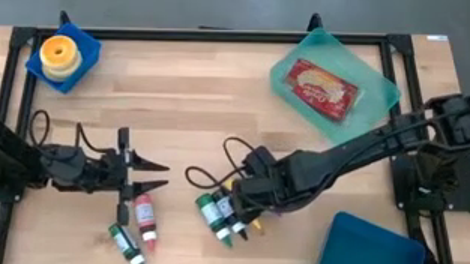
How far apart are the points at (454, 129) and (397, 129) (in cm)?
7.9
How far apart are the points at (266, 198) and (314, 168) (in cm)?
11.1
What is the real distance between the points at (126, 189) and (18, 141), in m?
0.21
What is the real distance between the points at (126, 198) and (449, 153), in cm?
54.5
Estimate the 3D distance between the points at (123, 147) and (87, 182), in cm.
9.7
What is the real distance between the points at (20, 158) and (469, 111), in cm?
70.9
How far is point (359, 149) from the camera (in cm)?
72.6
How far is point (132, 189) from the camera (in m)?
0.89
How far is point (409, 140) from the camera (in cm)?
67.5
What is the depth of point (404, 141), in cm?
67.7
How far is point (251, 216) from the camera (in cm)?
93.9
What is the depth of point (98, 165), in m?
0.89
